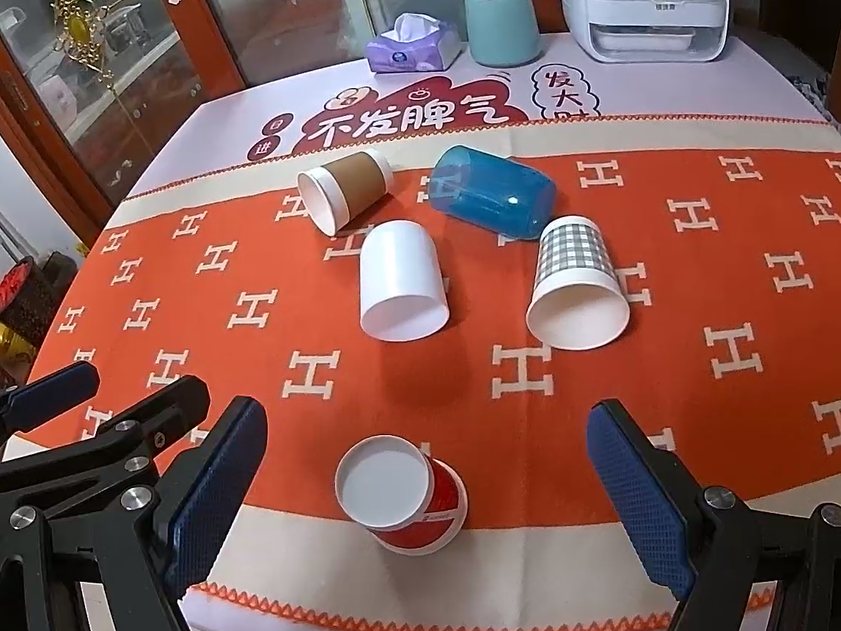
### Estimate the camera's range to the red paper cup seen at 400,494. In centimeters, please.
22.4 centimeters

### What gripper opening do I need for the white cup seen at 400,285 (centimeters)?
6.5 centimeters

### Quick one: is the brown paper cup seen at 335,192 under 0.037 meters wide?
no

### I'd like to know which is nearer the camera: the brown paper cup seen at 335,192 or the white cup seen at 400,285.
the white cup

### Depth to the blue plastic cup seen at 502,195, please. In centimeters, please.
39.2 centimeters

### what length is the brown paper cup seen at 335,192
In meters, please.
0.101 meters

